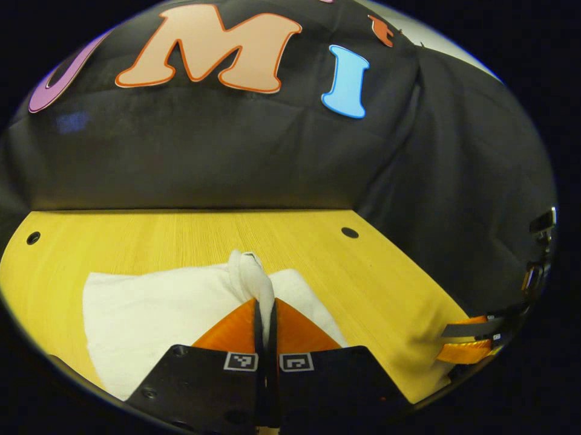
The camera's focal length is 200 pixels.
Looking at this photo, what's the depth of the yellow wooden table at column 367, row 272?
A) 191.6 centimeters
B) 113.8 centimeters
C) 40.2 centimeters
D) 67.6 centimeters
C) 40.2 centimeters

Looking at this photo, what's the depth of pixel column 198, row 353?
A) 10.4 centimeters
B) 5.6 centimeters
B) 5.6 centimeters

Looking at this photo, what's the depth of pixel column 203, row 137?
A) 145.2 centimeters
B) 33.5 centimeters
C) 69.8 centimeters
B) 33.5 centimeters

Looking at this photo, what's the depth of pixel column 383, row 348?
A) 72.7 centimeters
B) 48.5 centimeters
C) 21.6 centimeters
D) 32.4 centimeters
C) 21.6 centimeters

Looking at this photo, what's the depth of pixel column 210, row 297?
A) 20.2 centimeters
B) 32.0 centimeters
A) 20.2 centimeters

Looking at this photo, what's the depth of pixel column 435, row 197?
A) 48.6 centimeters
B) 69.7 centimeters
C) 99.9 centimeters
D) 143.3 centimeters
B) 69.7 centimeters

